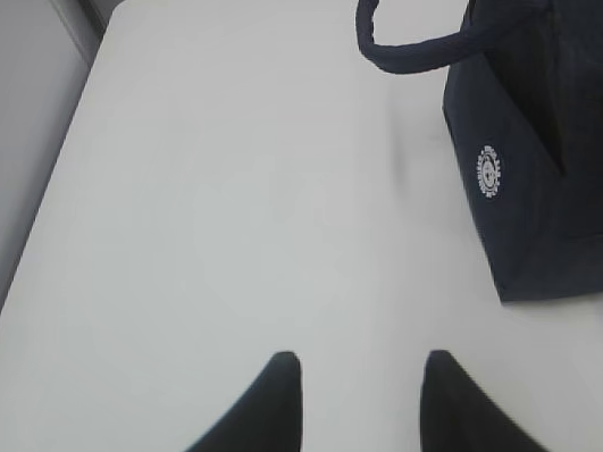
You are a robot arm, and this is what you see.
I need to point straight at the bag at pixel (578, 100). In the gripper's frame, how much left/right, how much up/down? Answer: Move 10.6 cm right and 4.3 cm up.
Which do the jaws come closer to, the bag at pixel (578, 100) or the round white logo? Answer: Go with the bag.
